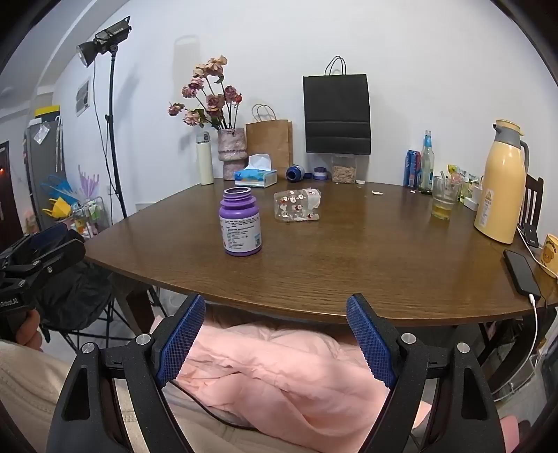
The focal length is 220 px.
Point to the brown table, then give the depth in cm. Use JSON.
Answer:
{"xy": [348, 264], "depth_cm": 29.9}

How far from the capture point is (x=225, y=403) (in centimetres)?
22.6

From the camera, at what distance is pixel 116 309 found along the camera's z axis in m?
0.996

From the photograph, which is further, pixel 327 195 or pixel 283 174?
pixel 283 174

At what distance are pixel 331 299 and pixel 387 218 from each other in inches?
12.77

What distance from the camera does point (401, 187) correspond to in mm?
769

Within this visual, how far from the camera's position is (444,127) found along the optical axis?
2.052ft

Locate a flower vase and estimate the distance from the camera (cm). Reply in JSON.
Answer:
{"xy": [231, 153], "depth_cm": 87.2}

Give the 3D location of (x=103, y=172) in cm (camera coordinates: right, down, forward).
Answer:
(-146.5, -55.3, 131.7)

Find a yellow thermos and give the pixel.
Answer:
[500,190]

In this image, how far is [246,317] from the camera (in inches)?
14.13

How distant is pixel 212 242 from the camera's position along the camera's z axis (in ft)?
1.248

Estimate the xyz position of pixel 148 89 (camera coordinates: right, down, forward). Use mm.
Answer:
(-798, -927, 920)

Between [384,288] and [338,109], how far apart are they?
690 mm

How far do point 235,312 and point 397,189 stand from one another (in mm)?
754

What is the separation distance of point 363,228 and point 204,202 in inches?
18.17

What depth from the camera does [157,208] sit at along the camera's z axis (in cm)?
61.4

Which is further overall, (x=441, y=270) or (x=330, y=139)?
(x=330, y=139)

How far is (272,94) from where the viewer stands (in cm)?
80.4

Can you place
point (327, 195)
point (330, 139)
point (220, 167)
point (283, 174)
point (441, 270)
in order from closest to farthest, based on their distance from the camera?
point (441, 270) < point (327, 195) < point (330, 139) < point (283, 174) < point (220, 167)
